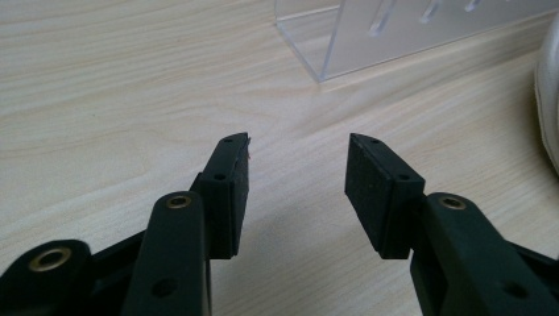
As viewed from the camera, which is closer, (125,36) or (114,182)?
(114,182)

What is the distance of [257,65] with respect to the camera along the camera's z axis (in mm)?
180

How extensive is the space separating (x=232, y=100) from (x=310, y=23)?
9.3 centimetres

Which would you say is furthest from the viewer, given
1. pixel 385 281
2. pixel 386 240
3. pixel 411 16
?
pixel 411 16

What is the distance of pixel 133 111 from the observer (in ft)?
0.500

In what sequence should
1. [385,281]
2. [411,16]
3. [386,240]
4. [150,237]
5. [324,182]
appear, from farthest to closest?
[411,16], [324,182], [385,281], [386,240], [150,237]

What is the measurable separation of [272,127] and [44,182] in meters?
0.109

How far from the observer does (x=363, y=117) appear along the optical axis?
0.545 ft

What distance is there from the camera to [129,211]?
0.410ft

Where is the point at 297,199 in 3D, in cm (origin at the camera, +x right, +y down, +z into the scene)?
(0.8, 2.0, 13.6)

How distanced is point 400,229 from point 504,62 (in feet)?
0.657

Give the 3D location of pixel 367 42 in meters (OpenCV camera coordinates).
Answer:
(0.051, -0.067, 0.165)

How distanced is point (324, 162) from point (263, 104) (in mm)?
49

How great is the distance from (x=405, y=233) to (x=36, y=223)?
0.467ft

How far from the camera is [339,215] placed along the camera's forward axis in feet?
0.439

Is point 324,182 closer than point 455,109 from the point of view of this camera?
Yes

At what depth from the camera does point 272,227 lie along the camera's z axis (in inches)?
5.04

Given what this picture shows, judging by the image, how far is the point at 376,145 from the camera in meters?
0.096

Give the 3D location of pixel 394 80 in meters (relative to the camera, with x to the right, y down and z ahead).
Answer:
(0.074, -0.050, 0.184)

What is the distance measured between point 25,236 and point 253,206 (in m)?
0.093

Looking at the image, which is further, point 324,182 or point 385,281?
point 324,182

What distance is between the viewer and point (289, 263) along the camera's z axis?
120mm

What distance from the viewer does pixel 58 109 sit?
0.148m
